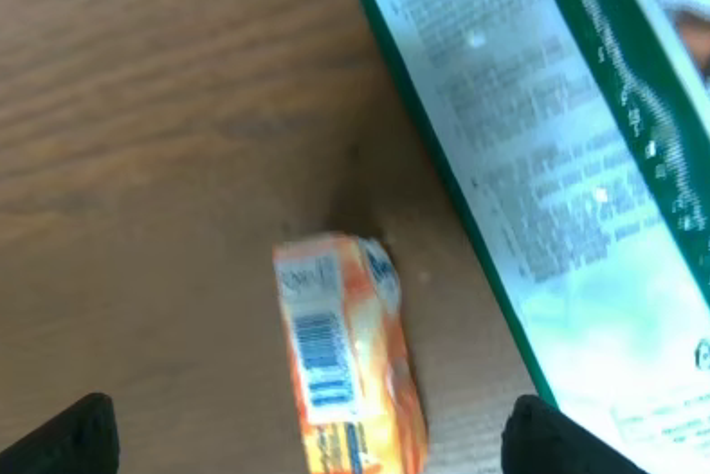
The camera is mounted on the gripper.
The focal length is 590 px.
sideways offset the orange Kleenex tissue pack seen at x=339, y=291 vs gripper
(Unit: mm) Just the number. Count right as positive.
Answer: +10
Would the gripper still be short of the orange Kleenex tissue pack seen at x=339, y=291 after advancing 48 millimetres in the direction it points? Reply YES or NO.
Answer: YES
